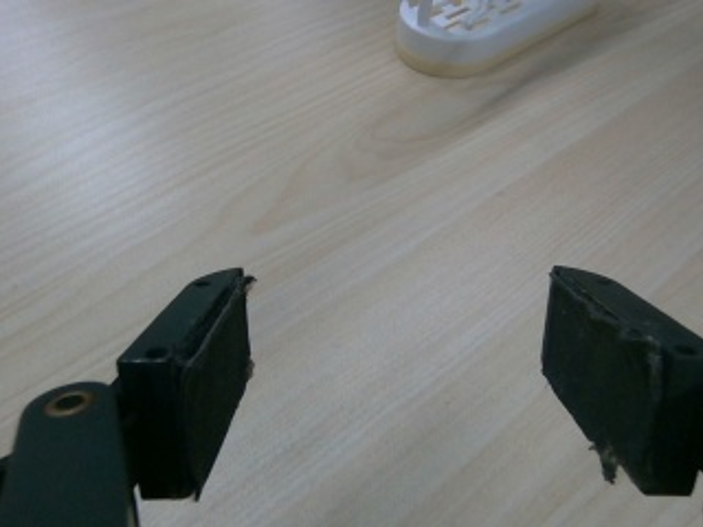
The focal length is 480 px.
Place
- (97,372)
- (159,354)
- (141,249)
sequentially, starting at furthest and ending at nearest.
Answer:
(141,249), (97,372), (159,354)

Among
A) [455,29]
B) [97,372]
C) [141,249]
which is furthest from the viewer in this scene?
[455,29]

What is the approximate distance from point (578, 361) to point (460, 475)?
0.309 feet

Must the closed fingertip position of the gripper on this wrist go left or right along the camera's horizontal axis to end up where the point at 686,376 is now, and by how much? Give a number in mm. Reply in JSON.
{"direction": "right", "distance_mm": 35}

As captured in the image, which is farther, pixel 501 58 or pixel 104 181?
pixel 501 58

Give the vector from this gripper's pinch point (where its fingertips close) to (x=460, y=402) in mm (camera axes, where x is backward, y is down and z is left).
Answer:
(-61, 44, -28)

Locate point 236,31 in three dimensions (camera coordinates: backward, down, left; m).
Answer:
(-0.320, -0.155, 0.077)

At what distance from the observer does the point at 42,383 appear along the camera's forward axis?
0.183 m

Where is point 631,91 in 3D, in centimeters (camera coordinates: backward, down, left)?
(-27.7, -10.2, -16.6)

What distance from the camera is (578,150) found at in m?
0.249

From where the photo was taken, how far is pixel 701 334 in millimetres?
188

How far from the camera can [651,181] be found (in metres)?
0.235

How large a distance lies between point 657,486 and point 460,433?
104 mm

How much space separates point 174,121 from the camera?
0.881 ft

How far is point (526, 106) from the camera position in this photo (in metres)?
0.270

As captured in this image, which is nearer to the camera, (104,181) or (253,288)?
(253,288)

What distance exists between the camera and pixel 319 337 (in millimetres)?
191

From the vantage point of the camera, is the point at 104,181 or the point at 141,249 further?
the point at 104,181

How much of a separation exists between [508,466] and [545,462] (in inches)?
0.52

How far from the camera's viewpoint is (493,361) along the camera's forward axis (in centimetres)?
18.4

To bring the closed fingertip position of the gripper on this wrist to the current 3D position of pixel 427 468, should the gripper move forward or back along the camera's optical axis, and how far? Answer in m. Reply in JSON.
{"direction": "forward", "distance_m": 0.049}

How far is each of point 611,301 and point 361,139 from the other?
195 millimetres

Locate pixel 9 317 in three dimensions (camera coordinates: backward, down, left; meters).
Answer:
(-0.199, 0.022, 0.142)

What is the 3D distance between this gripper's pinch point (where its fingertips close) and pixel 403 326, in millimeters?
82

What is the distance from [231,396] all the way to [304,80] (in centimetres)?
24.2

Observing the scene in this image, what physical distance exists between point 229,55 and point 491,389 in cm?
25.5

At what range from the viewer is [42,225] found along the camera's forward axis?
0.228m
